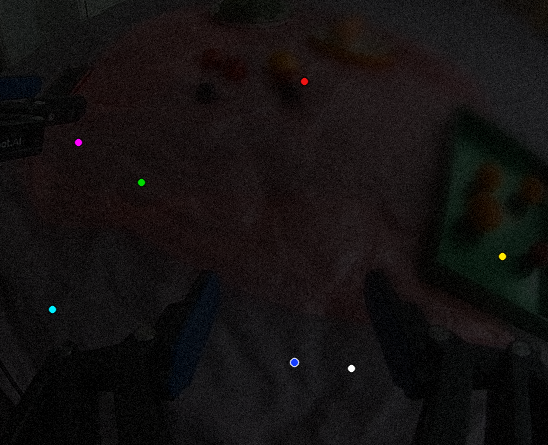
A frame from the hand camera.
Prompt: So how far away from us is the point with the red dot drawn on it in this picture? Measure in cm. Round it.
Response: 39 centimetres.

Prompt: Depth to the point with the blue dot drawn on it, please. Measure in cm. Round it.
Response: 21 centimetres.

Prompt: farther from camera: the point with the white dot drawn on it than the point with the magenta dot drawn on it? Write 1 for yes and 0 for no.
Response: 0

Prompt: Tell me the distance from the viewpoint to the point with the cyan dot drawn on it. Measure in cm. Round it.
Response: 20 centimetres.

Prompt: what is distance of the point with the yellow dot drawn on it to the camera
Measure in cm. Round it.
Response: 26 centimetres.

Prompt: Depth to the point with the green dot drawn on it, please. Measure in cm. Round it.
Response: 27 centimetres.

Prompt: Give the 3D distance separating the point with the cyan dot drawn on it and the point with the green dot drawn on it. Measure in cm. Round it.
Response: 15 centimetres.

